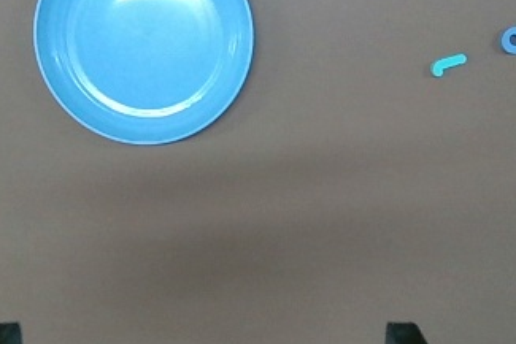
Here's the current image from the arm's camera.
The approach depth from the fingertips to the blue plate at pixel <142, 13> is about 0.417 m.
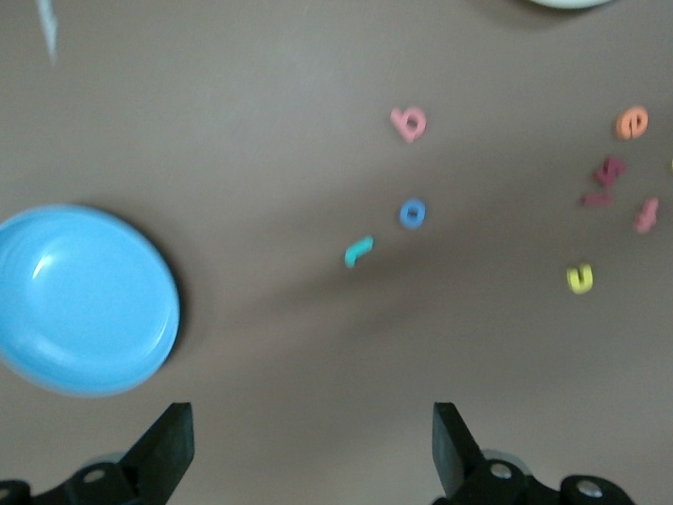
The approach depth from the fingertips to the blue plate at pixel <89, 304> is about 0.258 m.
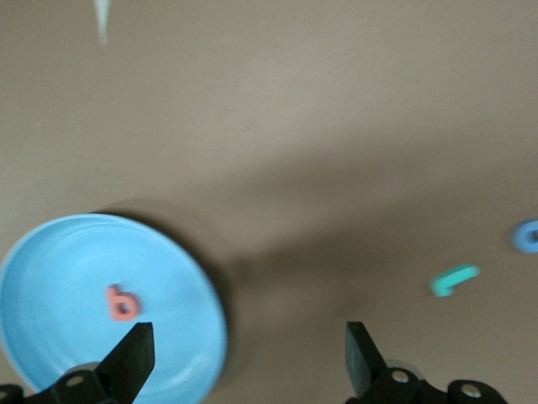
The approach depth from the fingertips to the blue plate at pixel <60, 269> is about 0.119 m.
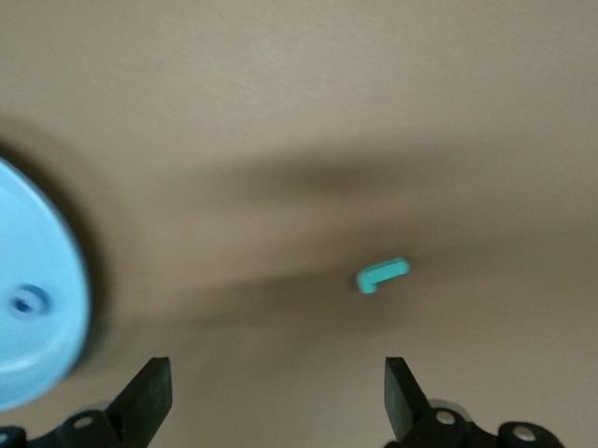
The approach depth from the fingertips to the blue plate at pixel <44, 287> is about 0.078 m.
